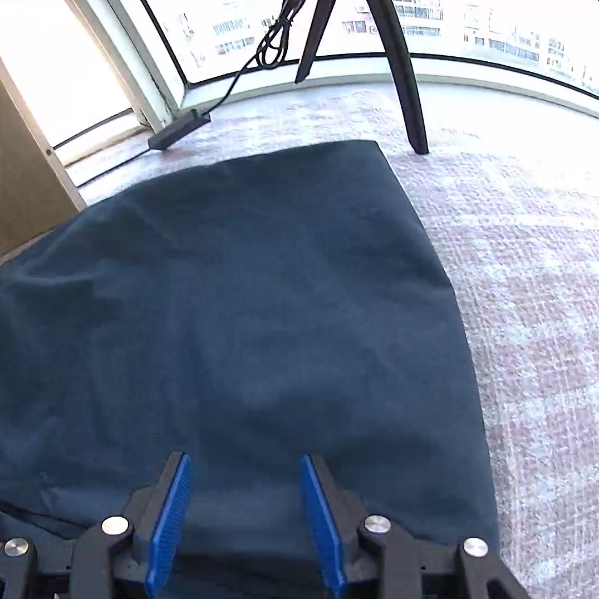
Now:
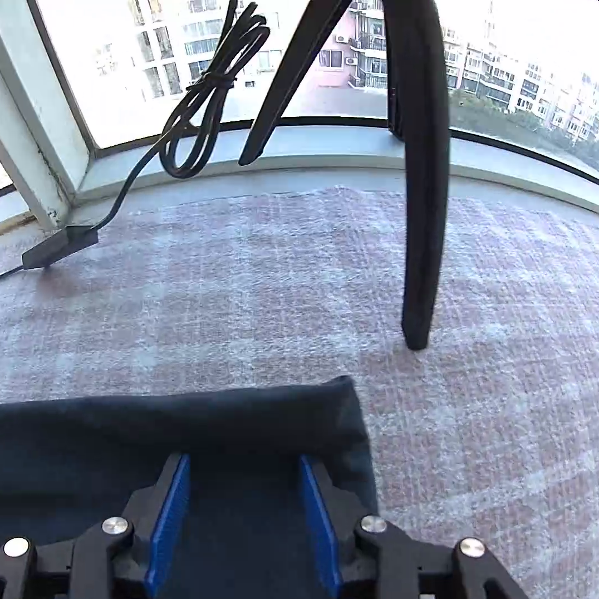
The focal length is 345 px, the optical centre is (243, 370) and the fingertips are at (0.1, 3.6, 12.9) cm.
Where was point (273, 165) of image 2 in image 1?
[318, 83]
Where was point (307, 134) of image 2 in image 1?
[339, 64]
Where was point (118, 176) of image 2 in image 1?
[208, 98]
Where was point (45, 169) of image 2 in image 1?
[157, 91]
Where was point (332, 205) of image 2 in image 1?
[362, 99]
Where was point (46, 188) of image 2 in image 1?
[159, 103]
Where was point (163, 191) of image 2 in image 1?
[245, 103]
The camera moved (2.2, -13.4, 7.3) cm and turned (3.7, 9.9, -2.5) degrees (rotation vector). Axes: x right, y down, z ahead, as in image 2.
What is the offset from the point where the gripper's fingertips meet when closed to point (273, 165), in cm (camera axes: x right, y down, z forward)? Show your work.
Same point in image 1: (318, 83)
Lens distortion: too large to triangulate
Depth ≈ 21.8 cm
Right of the camera ≈ 2.1 cm
Down from the camera ≈ -15.0 cm
From the fingertips = (right, down, depth) − fingertips = (2.1, -15.0, 21.8) − (0.1, 3.6, 12.9) = (2.0, -18.6, 8.9) cm
Would the fingertips close on that exact spot? no
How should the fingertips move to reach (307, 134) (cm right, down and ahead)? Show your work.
Same point in image 1: (339, 64)
Lens distortion: too large to triangulate
Depth ≈ 21.3 cm
Right of the camera ≈ 4.8 cm
Down from the camera ≈ -17.9 cm
From the fingertips = (right, down, depth) − fingertips = (4.8, -17.9, 21.3) − (0.1, 3.6, 12.9) = (4.7, -21.5, 8.4) cm
Would the fingertips close on that exact spot? no
